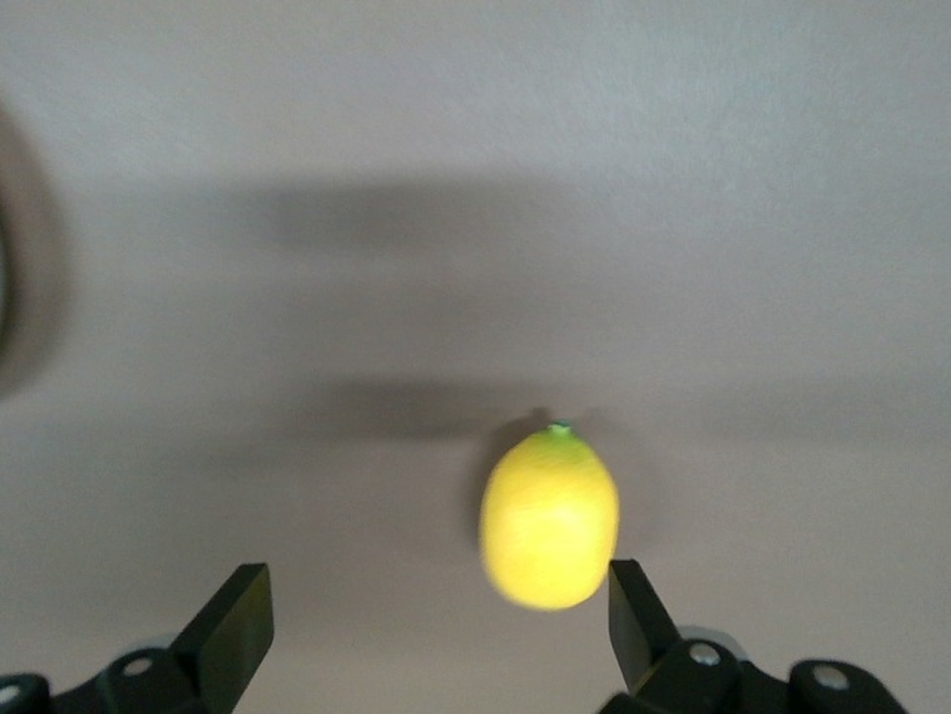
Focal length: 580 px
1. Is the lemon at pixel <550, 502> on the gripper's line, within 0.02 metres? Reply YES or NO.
NO
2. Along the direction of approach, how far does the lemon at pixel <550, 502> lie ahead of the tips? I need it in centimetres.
7.1
